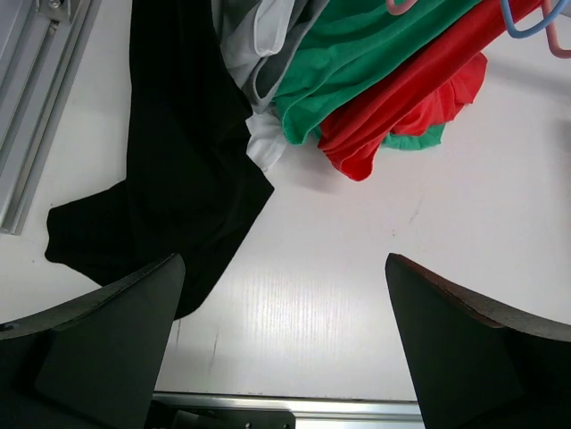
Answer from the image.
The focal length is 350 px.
fingertip approach offset of the green knit garment at (355,44) (cm): 19.9
distance from fingertips to the black cloth at (191,197) (cm): 24.9
the grey cloth at (256,71) distance from fingertips (cm): 24.6
the green knit garment at (355,44) L-R distance from jaws (cm): right: 5.5
